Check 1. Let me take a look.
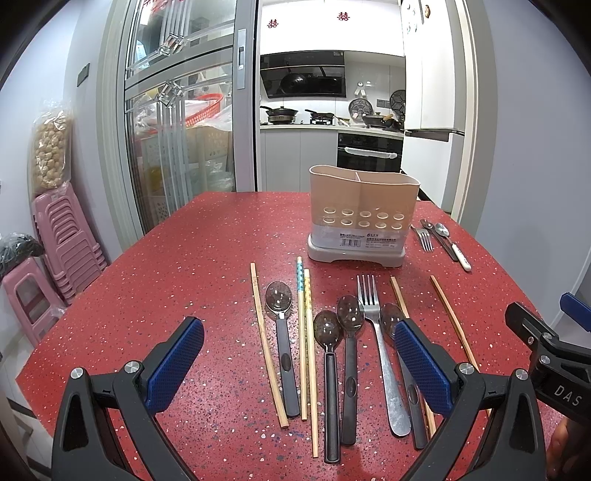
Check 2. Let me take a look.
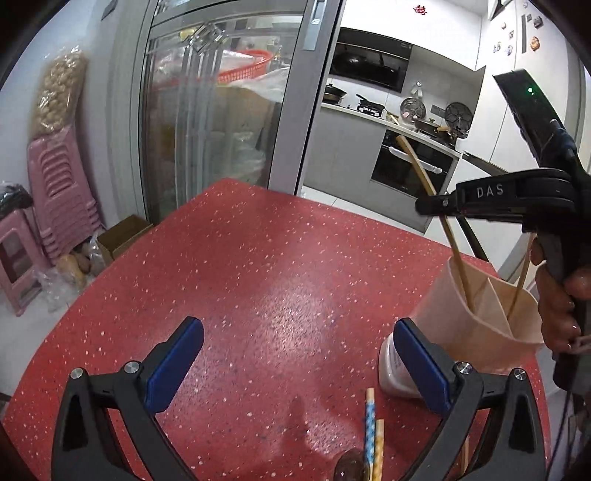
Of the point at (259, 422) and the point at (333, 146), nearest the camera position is the point at (259, 422).
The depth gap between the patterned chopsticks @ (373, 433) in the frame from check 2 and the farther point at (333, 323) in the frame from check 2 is 11 cm.
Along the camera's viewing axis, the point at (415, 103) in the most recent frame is 163 cm out.
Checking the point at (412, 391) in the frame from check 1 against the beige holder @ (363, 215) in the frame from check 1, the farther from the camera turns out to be the beige holder @ (363, 215) in the frame from check 1.
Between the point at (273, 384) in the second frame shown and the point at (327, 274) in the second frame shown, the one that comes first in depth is the point at (273, 384) in the second frame shown.
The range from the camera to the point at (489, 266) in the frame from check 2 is 46 cm.
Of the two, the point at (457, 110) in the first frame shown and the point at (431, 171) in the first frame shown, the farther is the point at (431, 171) in the first frame shown.
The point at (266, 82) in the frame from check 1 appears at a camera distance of 207 cm.
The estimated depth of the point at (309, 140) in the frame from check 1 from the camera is 191 cm.
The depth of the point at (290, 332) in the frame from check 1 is 23 cm.
